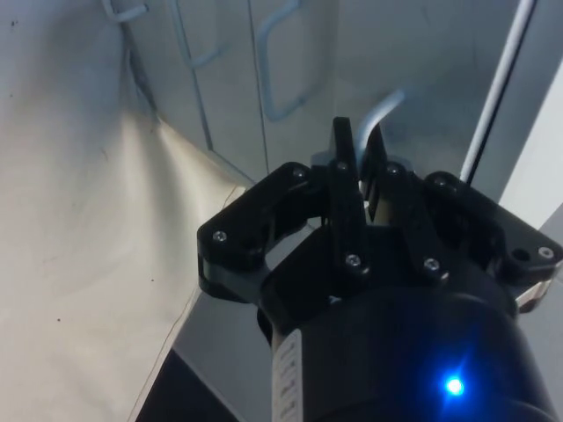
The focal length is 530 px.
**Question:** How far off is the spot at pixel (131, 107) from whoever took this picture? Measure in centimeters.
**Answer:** Depth: 49.9 centimeters.

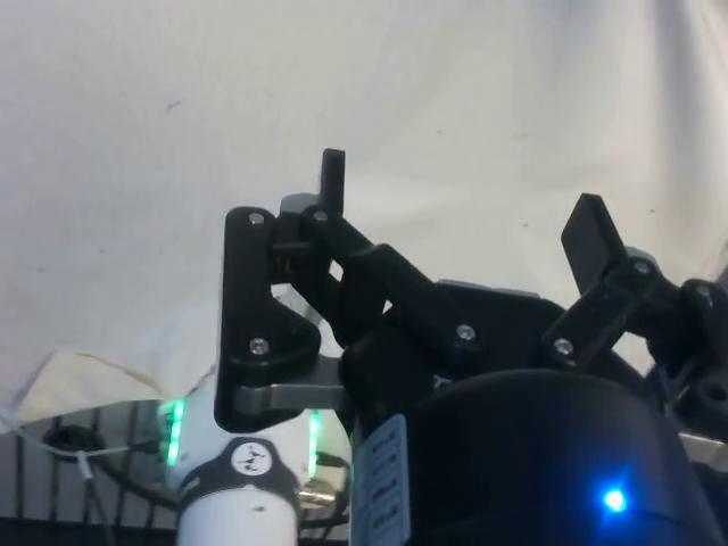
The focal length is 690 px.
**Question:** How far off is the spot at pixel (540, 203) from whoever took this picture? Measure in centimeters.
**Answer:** Depth: 66.3 centimeters.

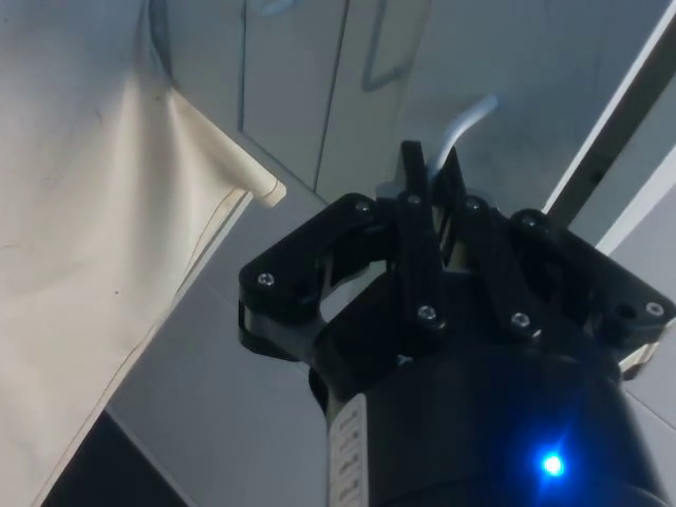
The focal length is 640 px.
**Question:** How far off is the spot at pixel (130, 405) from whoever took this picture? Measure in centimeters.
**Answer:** Depth: 155.2 centimeters.

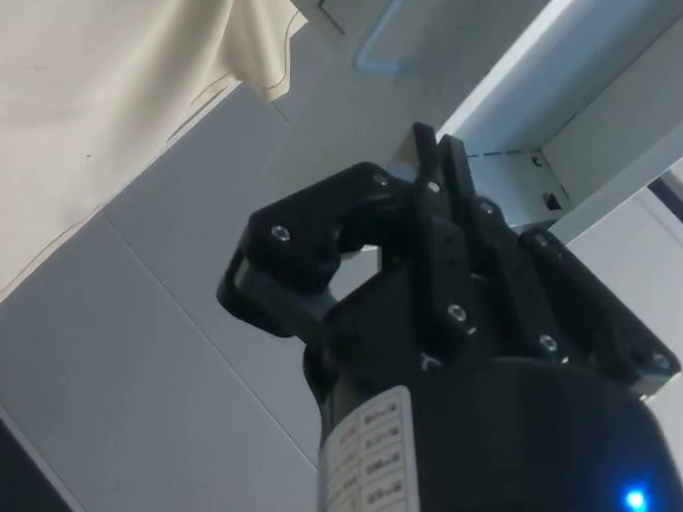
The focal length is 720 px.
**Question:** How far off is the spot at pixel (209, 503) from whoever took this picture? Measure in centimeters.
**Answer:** Depth: 138.2 centimeters.

